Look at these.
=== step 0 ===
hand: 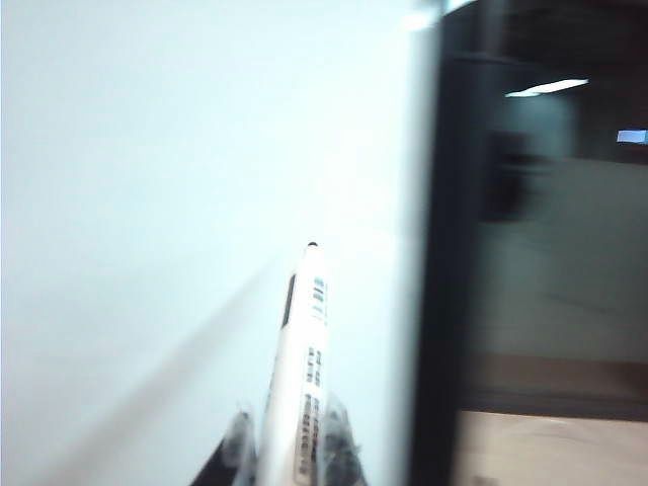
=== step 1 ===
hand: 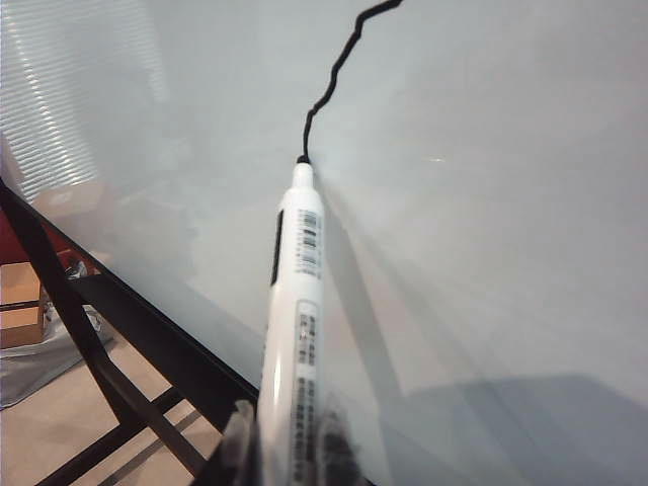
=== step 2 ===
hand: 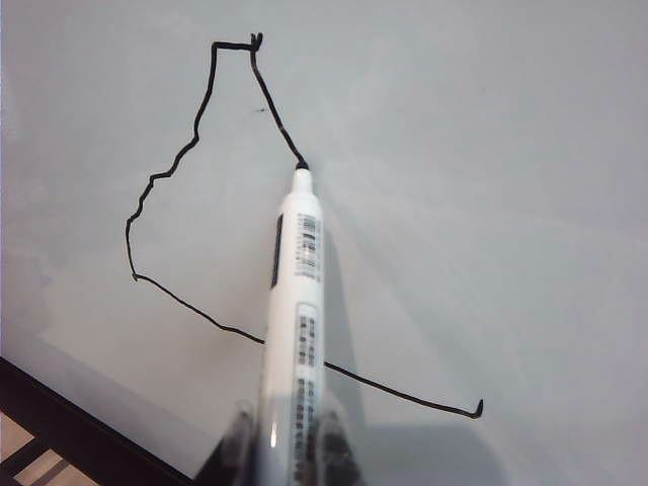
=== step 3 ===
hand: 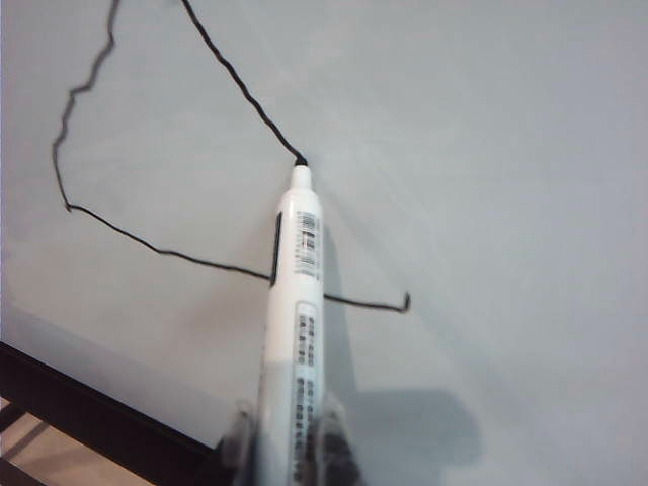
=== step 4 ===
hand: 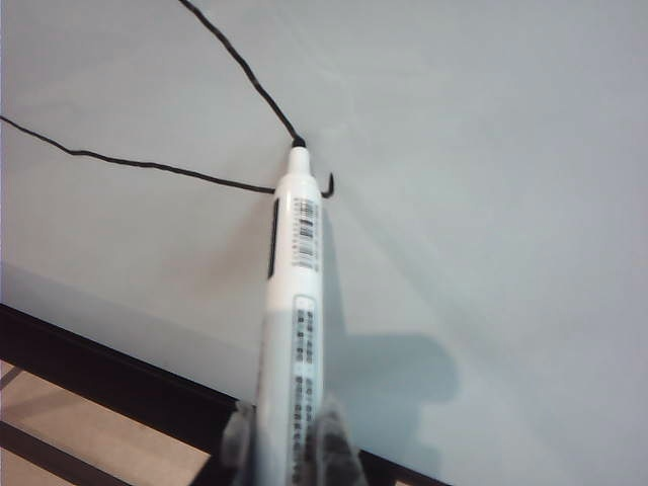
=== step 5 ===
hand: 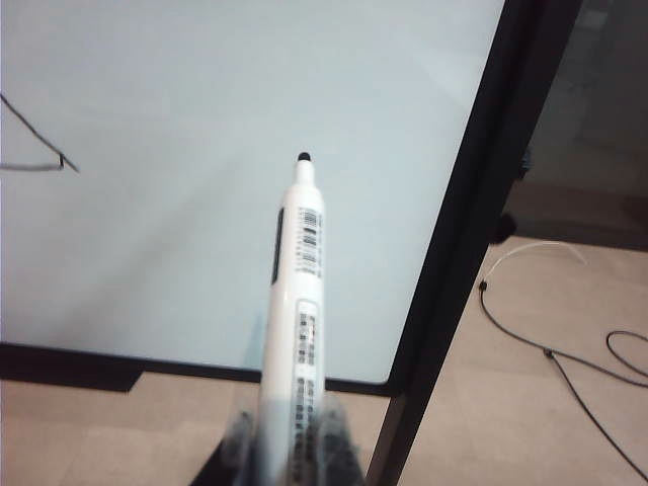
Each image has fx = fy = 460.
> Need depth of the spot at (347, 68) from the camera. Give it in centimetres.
28cm
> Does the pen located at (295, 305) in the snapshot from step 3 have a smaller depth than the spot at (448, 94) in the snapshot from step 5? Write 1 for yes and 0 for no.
1
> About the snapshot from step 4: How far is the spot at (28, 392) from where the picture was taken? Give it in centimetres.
35cm
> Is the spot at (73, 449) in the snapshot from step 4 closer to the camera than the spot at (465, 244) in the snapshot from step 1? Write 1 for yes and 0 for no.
0
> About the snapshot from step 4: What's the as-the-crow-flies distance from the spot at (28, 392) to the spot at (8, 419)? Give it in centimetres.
2cm
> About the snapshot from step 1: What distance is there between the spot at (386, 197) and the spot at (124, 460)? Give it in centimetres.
124cm
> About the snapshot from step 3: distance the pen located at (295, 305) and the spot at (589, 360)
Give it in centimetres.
11cm
